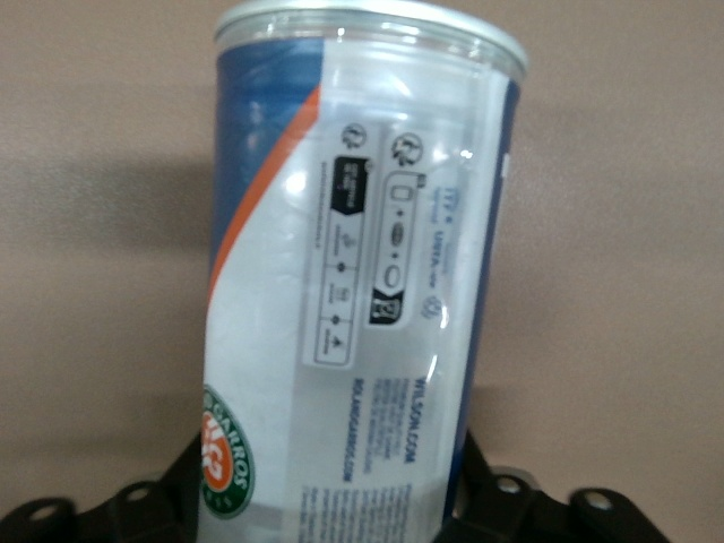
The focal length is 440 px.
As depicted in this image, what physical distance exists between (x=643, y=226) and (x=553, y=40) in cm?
7.1

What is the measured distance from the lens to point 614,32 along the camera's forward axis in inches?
5.59

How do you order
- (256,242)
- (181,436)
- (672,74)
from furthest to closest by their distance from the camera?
(181,436), (672,74), (256,242)

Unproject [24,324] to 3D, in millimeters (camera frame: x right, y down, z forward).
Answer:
(-124, 18, 158)

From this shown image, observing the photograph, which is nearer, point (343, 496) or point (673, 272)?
point (343, 496)

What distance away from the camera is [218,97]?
9.6 centimetres

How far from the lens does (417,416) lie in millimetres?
99

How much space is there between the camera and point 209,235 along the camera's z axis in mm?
153

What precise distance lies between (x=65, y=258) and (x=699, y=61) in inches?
8.93

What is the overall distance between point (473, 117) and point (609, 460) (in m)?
0.152

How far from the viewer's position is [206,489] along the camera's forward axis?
106 mm

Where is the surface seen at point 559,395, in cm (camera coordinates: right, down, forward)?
(7.4, 4.6, 16.5)

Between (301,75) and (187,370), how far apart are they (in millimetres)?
121

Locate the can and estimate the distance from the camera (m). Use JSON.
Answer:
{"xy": [362, 250], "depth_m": 0.089}

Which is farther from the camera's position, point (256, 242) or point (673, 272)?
point (673, 272)

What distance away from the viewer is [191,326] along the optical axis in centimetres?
15.9

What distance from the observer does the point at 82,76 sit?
14.3 centimetres

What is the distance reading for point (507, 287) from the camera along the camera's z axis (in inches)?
6.19
